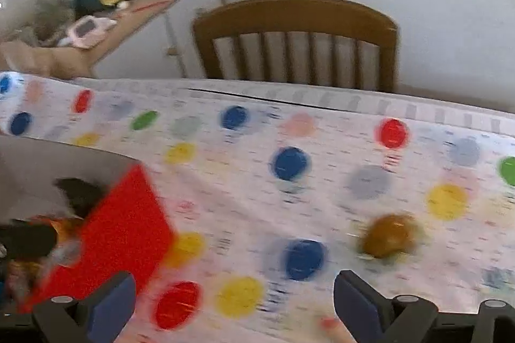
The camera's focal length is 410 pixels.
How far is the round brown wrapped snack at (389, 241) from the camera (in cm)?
35.4
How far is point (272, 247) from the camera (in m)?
0.375
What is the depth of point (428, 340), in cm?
7.6
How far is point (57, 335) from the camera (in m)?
0.072
